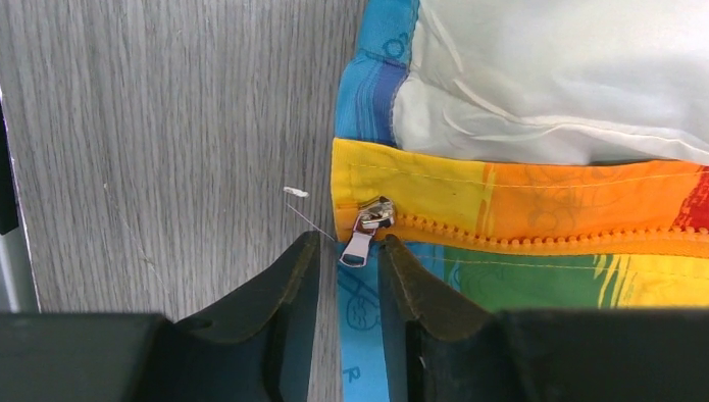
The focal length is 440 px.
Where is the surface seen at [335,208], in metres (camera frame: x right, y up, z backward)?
(-0.006, -0.002, -0.144)

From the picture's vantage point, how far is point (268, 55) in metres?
0.135

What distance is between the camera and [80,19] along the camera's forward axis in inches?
5.12

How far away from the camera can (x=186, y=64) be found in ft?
0.444

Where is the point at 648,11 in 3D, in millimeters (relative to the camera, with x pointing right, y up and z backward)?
(58, 37, -84)

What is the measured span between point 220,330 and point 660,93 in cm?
9.8

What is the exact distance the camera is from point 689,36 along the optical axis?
0.083m

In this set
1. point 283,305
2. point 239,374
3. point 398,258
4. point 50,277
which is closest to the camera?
point 239,374

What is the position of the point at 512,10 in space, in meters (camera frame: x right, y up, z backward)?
(0.034, 0.041, -0.094)

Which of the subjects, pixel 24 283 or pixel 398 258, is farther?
pixel 24 283

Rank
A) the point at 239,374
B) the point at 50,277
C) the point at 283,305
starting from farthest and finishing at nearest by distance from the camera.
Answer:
the point at 50,277
the point at 283,305
the point at 239,374

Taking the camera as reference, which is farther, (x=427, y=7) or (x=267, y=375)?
(x=427, y=7)

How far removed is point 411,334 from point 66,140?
0.440ft

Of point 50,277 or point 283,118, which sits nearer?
point 283,118

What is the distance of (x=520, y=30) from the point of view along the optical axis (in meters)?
0.094

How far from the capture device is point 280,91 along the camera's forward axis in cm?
13.8

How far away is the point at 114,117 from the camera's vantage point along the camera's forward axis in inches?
5.56

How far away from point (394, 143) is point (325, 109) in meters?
0.027

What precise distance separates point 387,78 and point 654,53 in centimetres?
6.2

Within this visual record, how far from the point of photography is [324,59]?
0.135 meters

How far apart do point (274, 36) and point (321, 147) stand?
37 mm

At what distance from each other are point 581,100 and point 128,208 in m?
0.143

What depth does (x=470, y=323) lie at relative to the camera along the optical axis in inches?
2.95
